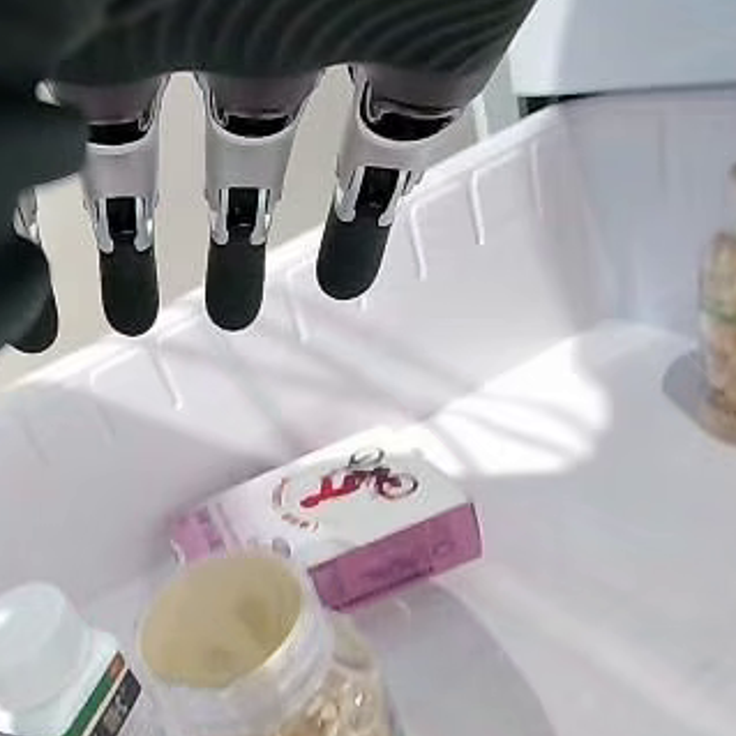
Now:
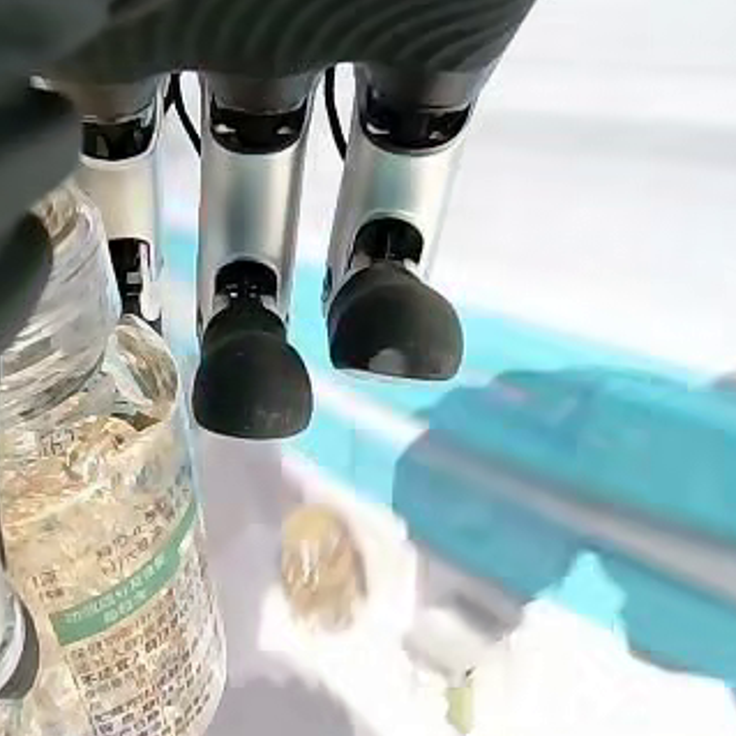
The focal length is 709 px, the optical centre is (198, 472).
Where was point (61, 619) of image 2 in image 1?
moved
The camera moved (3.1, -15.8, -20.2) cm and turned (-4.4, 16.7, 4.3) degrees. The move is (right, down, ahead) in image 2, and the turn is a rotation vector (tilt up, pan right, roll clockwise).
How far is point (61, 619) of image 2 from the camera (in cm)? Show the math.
Match in image 1: it moved, so can't triangulate
Estimated depth ≈ 10.7 cm
